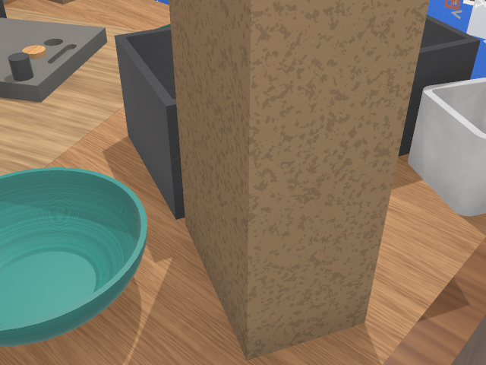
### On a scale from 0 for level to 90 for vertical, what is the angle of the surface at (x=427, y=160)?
90 deg

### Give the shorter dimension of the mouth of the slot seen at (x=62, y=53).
1.4 centimetres

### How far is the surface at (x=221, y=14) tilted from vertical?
0 deg

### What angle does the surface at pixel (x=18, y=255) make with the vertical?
56 deg

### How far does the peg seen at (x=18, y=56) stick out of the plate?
2.5 centimetres

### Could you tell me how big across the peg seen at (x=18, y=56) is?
2.3 centimetres

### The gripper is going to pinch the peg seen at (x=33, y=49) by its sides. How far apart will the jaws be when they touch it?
2.7 centimetres

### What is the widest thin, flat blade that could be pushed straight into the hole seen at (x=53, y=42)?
2.4 centimetres

